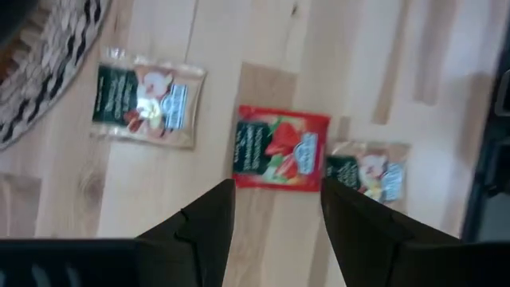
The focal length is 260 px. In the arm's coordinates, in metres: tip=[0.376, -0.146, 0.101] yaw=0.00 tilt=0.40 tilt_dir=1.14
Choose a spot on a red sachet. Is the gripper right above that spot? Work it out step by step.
Red sachet: at (280, 149)
Spot straight below the gripper: (248, 171)
Gap right in the picture ≈ 0.026 m
Gap up in the picture ≈ 0.018 m
Picture right, in the arm's axes = (cos(yaw), sin(yaw)) = (cos(0.00), sin(0.00)) = (1.000, 0.000)
Picture up, in the arm's axes = (-sin(yaw), cos(yaw)) = (0.000, 1.000)
Move = gap right × picture right + gap up × picture up = 0.026 × (1.000, 0.000) + 0.018 × (0.000, 1.000) = (0.026, 0.018) m
Target = tip + move = (0.376, -0.146) + (0.026, 0.018) = (0.402, -0.128) m
Length of the move = √(0.026² + 0.018²) = 0.032 m
Lined up (within 0.02 m)? 0.032 ≥ 0.02, so no
